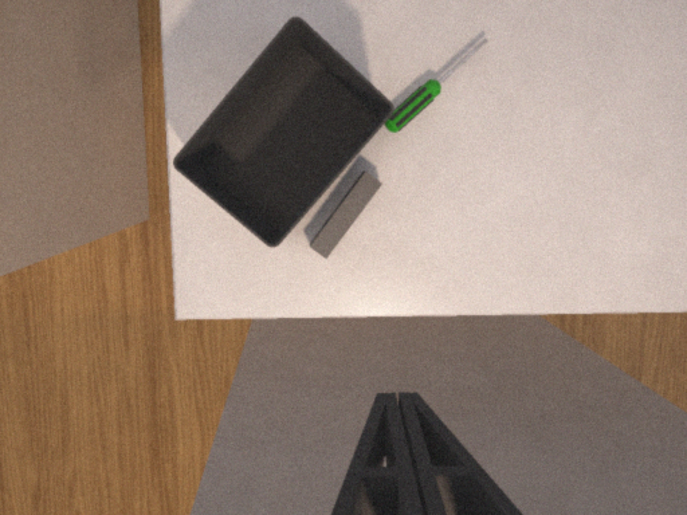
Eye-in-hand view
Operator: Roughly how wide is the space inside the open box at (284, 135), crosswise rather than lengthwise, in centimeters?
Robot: 8 cm
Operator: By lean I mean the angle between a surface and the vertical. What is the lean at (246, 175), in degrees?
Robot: 90 degrees
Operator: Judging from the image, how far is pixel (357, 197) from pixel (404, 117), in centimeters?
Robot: 7 cm
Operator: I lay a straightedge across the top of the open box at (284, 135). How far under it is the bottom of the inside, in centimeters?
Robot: 7 cm
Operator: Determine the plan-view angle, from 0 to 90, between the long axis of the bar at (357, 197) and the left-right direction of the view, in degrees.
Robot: 53 degrees
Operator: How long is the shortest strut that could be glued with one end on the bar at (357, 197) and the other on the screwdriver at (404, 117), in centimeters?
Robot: 3 cm
